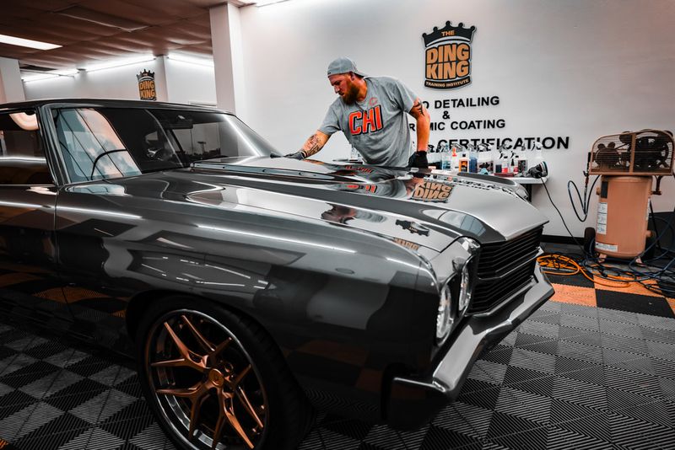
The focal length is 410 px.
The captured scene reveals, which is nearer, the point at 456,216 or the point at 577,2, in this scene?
the point at 456,216

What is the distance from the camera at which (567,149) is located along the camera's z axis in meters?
4.70

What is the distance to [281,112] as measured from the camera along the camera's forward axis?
6305mm

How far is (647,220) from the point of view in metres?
3.84

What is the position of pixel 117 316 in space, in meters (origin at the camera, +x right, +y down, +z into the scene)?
(-0.80, 0.33, 1.51)

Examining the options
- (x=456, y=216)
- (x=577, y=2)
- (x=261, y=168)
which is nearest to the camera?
(x=456, y=216)

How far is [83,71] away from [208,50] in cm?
514

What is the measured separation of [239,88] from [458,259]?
598 cm

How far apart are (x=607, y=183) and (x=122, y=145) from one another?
13.2ft

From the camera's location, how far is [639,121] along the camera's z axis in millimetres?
4391

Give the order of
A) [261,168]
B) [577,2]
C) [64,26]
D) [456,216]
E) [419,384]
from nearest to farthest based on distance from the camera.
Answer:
[419,384], [456,216], [261,168], [577,2], [64,26]

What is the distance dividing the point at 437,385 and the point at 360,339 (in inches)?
9.0

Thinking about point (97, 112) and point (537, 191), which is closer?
point (97, 112)

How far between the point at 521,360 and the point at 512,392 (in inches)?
13.3

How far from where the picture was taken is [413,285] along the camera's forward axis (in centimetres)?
105

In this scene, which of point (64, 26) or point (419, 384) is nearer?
point (419, 384)

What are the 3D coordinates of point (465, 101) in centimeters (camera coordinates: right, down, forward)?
(157, -152, 508)

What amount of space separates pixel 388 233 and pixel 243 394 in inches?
27.9

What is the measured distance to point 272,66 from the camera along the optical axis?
20.5ft

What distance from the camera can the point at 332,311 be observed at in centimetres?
111

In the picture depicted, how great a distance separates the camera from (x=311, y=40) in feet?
19.5

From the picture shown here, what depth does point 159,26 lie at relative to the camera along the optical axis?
7.80 metres

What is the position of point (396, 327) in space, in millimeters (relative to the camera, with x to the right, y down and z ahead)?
(153, 264, 1062)
